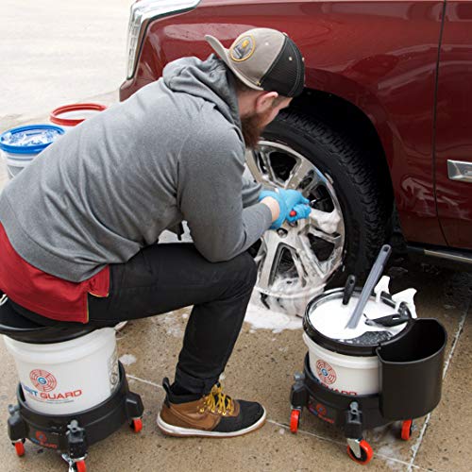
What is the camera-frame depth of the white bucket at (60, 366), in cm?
221.3
